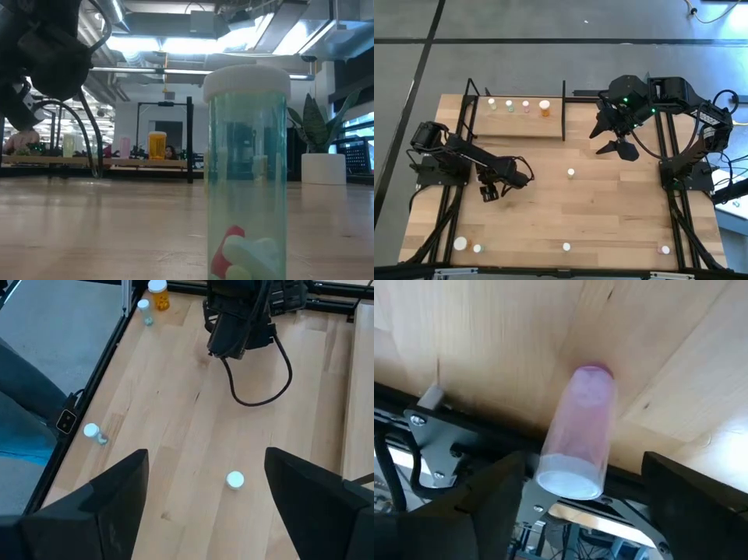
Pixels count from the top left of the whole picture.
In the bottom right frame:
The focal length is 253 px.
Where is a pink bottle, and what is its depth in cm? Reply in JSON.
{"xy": [579, 432], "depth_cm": 10.1}
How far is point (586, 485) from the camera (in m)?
0.097
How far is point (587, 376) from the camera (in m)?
0.124
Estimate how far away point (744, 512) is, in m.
0.059
